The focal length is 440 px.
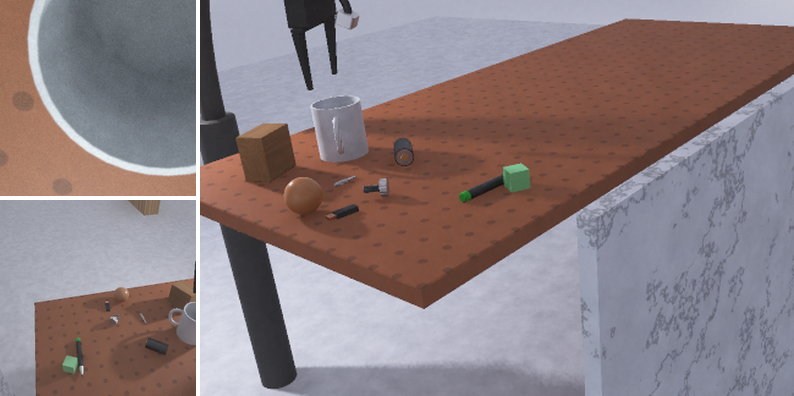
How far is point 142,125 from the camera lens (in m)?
0.186

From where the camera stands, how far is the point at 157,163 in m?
0.159

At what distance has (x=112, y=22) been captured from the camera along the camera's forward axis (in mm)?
235

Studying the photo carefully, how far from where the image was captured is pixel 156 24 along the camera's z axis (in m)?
0.232

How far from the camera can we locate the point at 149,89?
22.1 cm

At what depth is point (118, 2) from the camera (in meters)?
0.230

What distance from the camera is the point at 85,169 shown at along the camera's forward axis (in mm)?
280

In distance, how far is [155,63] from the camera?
0.789ft
